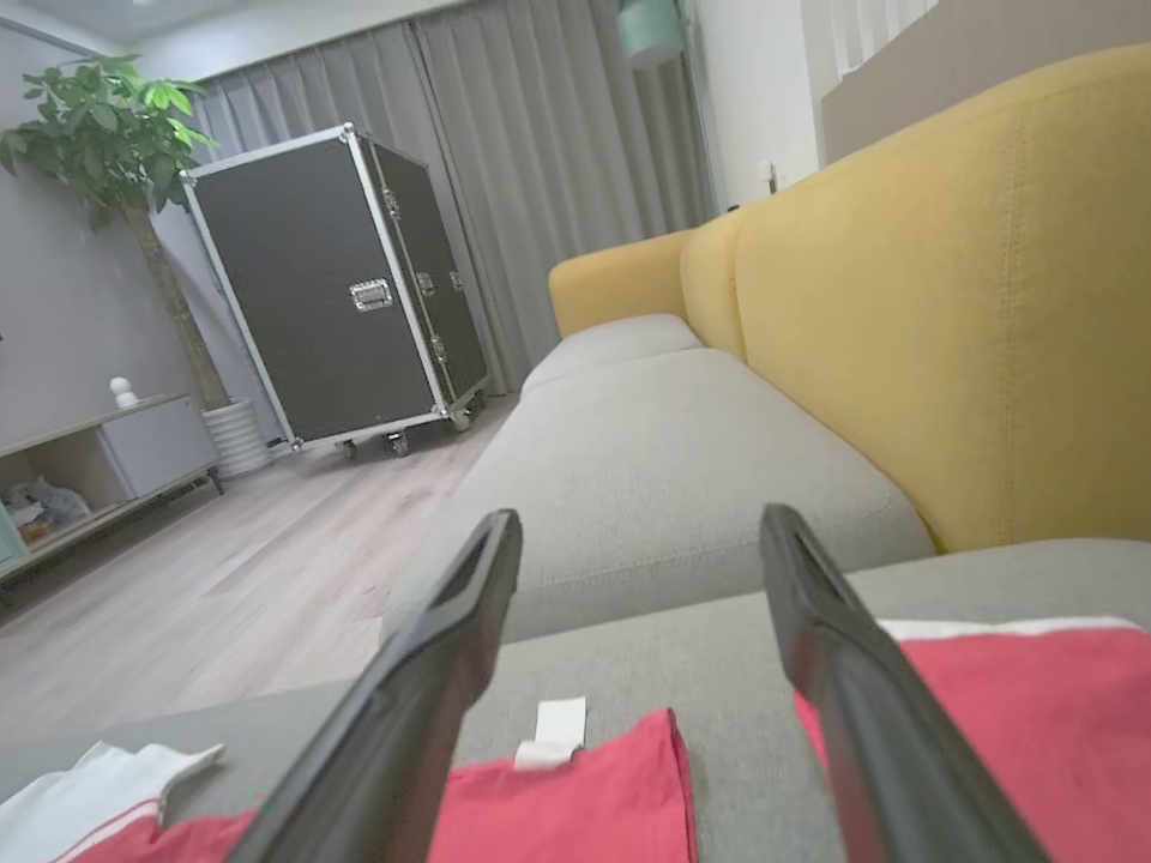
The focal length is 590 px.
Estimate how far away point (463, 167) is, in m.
3.25
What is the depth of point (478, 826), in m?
0.25
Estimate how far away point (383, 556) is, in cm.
160.3
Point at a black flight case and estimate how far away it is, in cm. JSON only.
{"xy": [333, 289], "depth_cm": 239.0}
